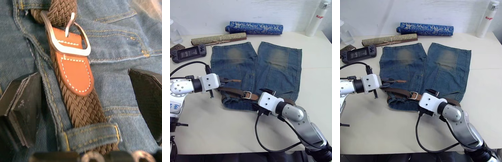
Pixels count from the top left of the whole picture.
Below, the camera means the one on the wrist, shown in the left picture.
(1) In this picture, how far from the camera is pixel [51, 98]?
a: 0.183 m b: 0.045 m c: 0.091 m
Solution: c
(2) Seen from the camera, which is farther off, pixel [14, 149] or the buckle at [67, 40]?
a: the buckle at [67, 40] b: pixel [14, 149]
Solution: a
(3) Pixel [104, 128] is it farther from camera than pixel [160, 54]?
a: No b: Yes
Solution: a
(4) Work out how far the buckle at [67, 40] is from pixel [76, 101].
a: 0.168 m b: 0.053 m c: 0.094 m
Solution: b
